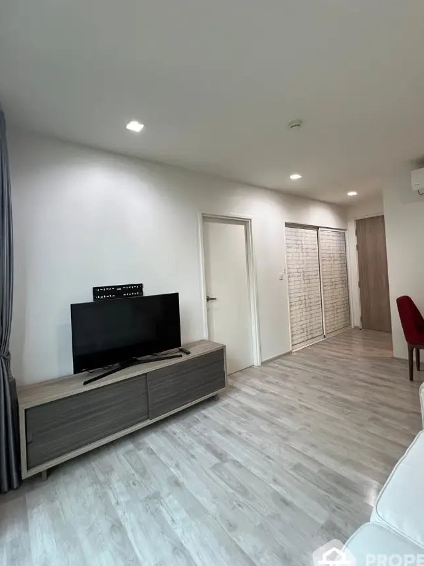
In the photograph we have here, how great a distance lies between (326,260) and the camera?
17.1ft

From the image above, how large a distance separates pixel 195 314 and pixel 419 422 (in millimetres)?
2348

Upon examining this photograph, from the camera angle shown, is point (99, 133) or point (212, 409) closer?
point (99, 133)

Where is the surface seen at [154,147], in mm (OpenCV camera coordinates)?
(-561, -1347, 2569)

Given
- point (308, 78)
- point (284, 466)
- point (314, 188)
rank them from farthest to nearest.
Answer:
point (314, 188)
point (284, 466)
point (308, 78)

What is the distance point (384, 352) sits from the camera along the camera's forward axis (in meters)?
4.10

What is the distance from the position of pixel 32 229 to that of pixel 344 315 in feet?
18.2

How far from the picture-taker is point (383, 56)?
1468 millimetres

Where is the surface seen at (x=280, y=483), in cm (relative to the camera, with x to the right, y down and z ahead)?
(45, 129, 181)

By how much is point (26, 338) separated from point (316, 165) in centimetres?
345

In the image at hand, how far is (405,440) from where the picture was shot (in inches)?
81.8

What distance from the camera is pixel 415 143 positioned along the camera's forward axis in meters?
2.69

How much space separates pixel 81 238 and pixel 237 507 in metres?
2.33

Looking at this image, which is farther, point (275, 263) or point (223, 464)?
point (275, 263)

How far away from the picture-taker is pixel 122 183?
270 centimetres

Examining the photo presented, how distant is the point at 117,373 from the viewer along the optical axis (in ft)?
7.91

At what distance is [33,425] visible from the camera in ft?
6.50

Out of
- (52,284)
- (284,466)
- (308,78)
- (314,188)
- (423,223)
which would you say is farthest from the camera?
(314,188)

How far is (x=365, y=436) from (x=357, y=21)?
2.79 meters

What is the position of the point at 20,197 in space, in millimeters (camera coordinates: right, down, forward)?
(-1528, -696, 2180)

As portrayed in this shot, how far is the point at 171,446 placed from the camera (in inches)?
90.8

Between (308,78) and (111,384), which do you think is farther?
(111,384)

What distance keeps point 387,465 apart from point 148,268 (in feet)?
8.38
